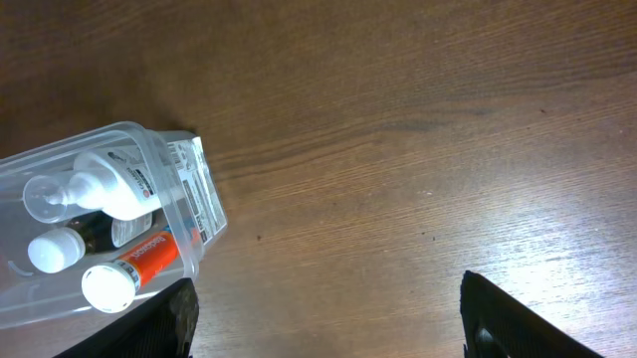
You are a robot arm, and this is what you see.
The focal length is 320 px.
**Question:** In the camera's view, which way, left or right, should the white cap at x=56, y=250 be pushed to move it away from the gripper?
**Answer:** left

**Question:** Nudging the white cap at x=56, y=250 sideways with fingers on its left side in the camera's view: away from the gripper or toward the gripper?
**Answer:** toward the gripper

